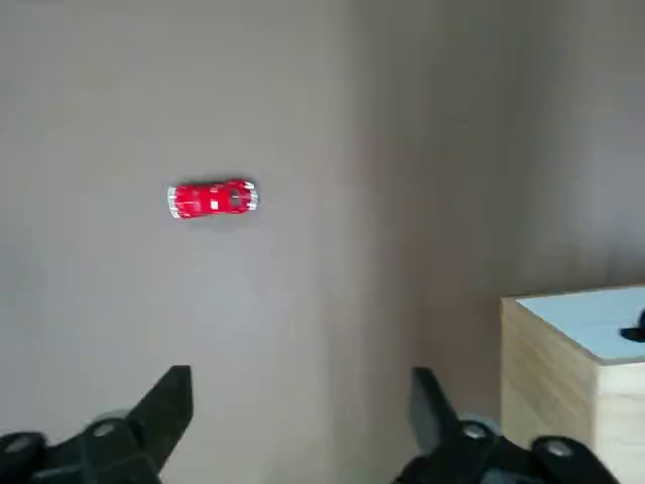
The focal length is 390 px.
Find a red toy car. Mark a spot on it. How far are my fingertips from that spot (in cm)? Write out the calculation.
Where the fingertips would meet: at (303, 374), depth ≈ 15.6 cm
Red toy car: at (234, 196), depth ≈ 52.3 cm
Ahead = object depth - fingertip depth = 52.3 - 15.6 = 36.7 cm
Right of the fingertips ≈ -11.2 cm
Down from the fingertips ≈ -11.9 cm
Distance = sqrt(ahead^2 + right^2 + down^2) = sqrt(36.7^2 + (-11.2)^2 + (-11.9)^2) = 40.2 cm
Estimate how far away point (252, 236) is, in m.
0.561
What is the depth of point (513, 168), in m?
0.548
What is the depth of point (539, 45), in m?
0.515
